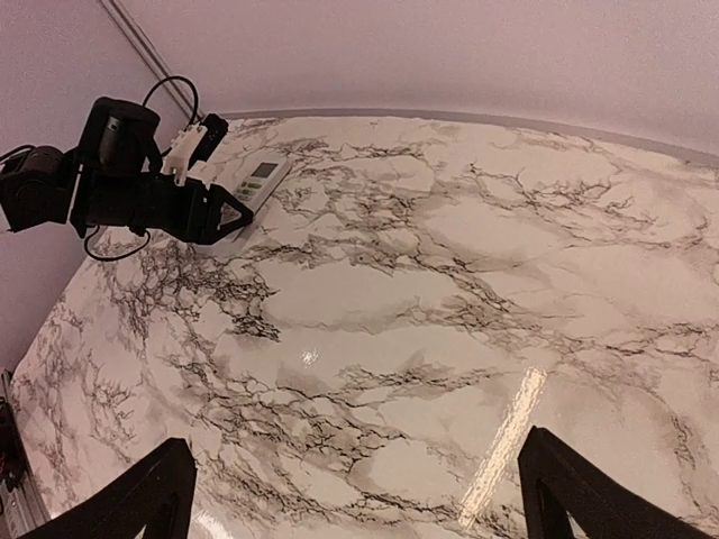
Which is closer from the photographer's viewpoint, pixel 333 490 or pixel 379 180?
pixel 333 490

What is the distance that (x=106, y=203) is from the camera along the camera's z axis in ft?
1.057

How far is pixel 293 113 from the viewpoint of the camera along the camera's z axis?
604 mm

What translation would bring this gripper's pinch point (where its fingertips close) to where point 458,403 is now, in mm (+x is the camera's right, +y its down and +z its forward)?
(76, 47, 167)

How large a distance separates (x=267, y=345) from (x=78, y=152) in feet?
0.855

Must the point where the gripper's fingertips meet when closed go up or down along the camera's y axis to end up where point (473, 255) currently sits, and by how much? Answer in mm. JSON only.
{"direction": "up", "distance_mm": 61}

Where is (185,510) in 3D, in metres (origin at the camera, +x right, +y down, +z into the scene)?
(-0.046, 0.067, 0.086)

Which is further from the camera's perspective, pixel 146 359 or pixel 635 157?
pixel 146 359

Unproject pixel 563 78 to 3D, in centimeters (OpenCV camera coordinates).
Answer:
(23.0, -20.4, 34.1)

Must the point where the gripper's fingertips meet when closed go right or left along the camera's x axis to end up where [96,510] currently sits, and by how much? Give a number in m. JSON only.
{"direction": "left", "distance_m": 0.051}

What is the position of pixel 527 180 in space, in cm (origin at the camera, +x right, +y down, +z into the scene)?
(17.3, -8.5, 34.7)

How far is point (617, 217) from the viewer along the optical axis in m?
0.286

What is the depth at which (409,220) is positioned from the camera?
375 mm

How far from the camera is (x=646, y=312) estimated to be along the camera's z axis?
23.4 cm

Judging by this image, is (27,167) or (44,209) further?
(44,209)

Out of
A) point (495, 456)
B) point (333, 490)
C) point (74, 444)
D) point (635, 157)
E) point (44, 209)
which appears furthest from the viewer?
point (74, 444)

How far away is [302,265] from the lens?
0.397m

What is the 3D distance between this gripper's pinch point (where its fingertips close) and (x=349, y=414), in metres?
0.204

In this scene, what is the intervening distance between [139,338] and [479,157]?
0.459 m

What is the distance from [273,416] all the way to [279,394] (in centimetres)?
2.0

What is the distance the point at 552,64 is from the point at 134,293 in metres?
0.606

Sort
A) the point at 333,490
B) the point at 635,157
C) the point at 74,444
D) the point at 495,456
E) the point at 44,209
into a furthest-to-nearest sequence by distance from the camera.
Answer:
the point at 74,444, the point at 635,157, the point at 44,209, the point at 333,490, the point at 495,456

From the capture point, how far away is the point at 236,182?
546mm

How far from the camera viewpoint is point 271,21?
0.490 m

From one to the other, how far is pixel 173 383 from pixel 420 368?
0.865ft

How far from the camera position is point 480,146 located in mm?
397

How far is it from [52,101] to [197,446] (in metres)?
0.707
